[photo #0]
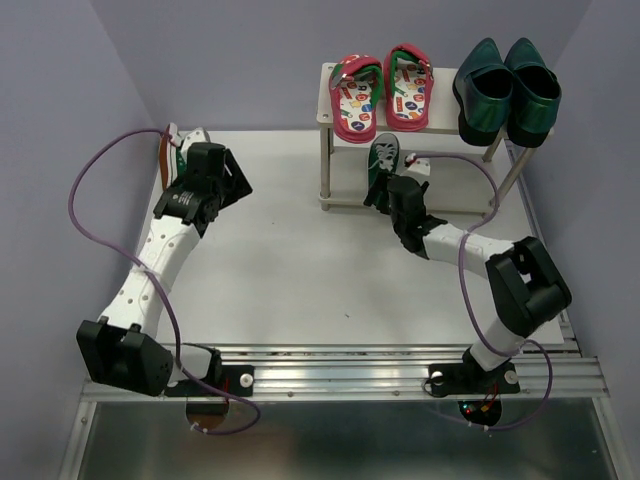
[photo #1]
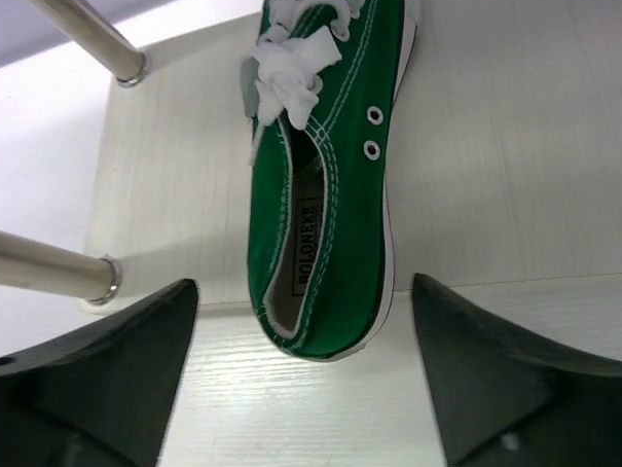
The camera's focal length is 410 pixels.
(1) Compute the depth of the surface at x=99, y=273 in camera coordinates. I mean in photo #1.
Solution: 23.8 cm
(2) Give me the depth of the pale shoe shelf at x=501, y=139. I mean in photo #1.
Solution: 19.8 cm
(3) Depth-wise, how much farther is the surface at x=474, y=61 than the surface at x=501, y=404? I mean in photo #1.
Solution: 13.7 cm
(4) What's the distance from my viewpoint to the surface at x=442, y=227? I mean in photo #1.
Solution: 19.5 cm
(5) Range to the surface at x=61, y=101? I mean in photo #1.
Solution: 42.4 cm
